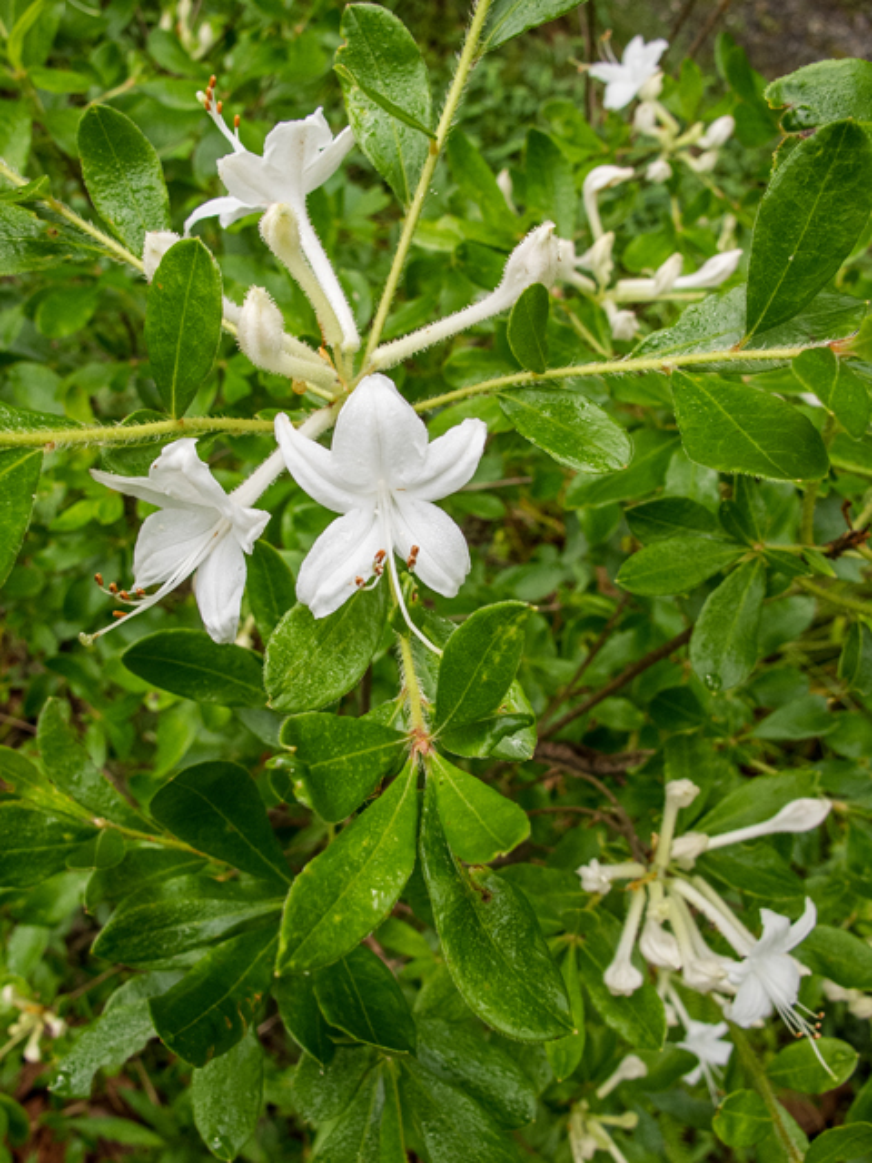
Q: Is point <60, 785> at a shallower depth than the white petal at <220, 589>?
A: no
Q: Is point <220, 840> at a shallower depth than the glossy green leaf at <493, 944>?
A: no
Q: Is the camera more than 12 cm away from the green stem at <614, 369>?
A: yes
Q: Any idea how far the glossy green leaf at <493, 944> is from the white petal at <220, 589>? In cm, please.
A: Somewhere around 8.1 cm.
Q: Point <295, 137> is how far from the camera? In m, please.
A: Depth: 0.209 m.
